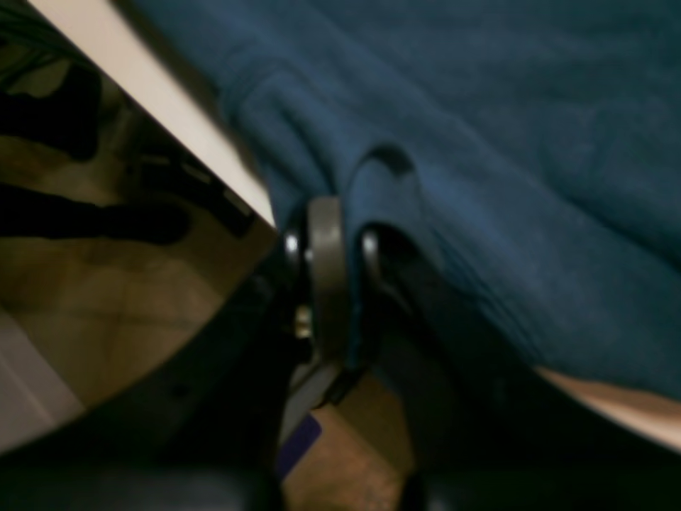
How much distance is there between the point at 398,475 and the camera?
969 millimetres

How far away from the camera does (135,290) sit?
1.15 metres

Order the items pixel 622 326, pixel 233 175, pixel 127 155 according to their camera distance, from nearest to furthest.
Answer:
pixel 622 326 < pixel 233 175 < pixel 127 155

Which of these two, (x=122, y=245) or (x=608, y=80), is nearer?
(x=608, y=80)

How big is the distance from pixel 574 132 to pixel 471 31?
4.9 cm

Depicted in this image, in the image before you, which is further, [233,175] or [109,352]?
[109,352]

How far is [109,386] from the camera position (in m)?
1.19

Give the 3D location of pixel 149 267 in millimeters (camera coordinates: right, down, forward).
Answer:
(-552, 36, 1130)

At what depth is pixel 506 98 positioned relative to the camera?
131 mm

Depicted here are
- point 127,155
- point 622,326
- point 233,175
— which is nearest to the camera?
point 622,326

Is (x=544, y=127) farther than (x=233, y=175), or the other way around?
(x=233, y=175)

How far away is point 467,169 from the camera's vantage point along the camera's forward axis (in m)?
0.13

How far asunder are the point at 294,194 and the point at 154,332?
3.792 ft

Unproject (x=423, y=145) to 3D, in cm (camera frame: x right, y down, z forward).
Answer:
(2.9, -3.8, 13.5)

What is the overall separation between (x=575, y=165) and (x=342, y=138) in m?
0.08

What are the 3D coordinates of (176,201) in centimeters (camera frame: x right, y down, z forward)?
(-45.7, -15.2, 109.5)

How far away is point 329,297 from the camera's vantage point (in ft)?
0.31

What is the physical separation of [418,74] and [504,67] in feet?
0.09

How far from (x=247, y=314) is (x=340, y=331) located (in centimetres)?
3.1

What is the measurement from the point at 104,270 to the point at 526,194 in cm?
130.0

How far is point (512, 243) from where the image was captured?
4.94 inches

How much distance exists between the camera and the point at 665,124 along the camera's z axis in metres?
0.12

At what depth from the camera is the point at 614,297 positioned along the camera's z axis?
12.6 centimetres
